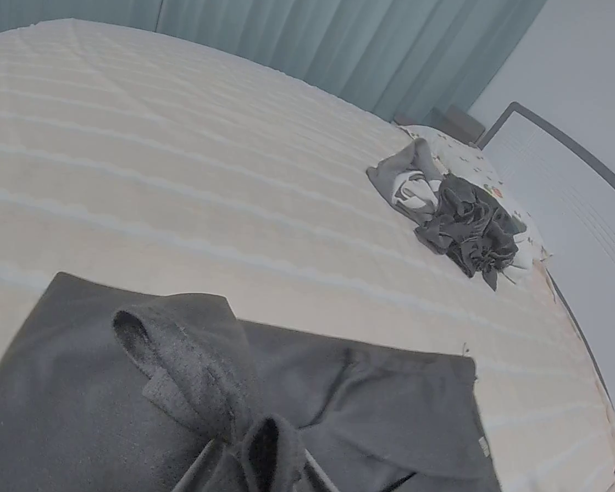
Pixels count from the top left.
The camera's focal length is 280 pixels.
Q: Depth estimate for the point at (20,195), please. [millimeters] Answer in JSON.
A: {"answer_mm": 179}
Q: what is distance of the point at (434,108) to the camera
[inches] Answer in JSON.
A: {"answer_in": 64.7}
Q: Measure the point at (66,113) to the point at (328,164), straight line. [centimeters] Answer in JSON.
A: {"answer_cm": 42.3}
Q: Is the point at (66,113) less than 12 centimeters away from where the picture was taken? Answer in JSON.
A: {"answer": false}
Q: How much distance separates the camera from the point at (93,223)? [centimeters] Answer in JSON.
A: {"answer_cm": 20.1}
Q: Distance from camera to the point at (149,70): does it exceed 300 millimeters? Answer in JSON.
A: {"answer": true}
